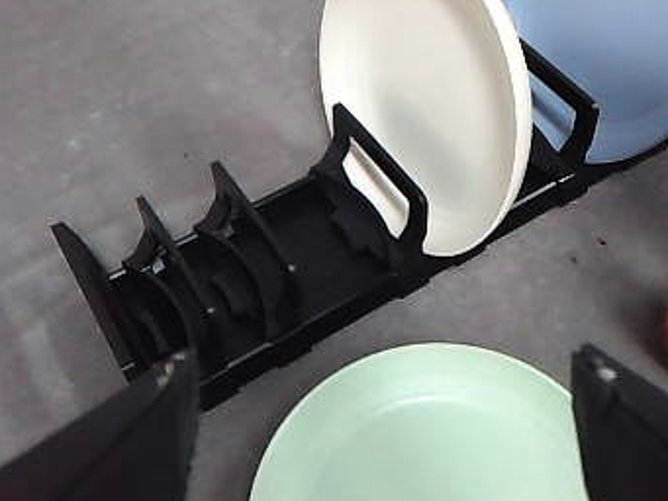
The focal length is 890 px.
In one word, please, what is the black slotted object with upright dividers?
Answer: Rack
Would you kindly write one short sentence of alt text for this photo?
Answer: A gripper hovers over a green plate beside a black rack holding a white plate and a blue plate.
Can you tell me which is farther away, the rack at 257,296 or pixel 249,106?
Answer: pixel 249,106
Which one is more distant from the lens: pixel 286,102 or pixel 665,69?
Answer: pixel 286,102
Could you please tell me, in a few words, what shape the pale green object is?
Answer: Round and shallow
Please tell me the depth of pixel 431,67 as seen from the camera. Give it in centimeters.
Answer: 54.1
